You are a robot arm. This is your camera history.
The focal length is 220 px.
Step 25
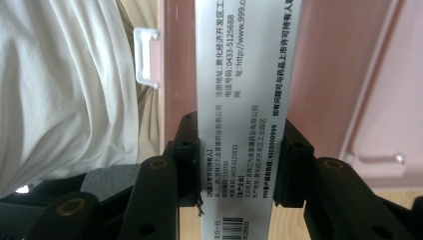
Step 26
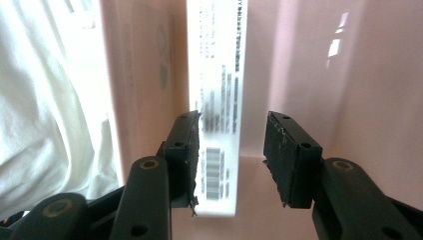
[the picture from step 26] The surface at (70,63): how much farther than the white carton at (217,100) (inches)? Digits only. 3.7
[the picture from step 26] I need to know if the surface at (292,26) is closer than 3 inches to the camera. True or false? false
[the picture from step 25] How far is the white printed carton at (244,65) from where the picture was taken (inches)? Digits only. 2.7
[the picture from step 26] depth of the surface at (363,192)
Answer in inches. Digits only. 2.3
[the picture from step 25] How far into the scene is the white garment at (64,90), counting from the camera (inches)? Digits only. 10.7
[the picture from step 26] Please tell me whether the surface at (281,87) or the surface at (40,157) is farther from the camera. surface at (40,157)
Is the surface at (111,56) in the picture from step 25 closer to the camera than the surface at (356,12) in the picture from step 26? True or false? false
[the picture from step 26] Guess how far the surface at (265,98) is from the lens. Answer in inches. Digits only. 8.2
